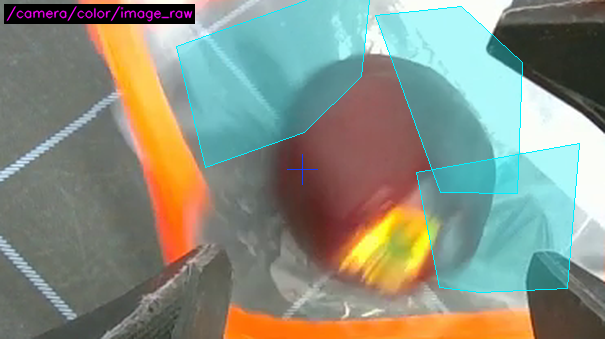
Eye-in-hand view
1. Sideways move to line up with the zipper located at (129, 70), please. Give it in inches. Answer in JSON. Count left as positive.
{"left_in": 3.8}
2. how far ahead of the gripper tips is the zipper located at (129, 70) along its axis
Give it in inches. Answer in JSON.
{"result_in": 4.4}
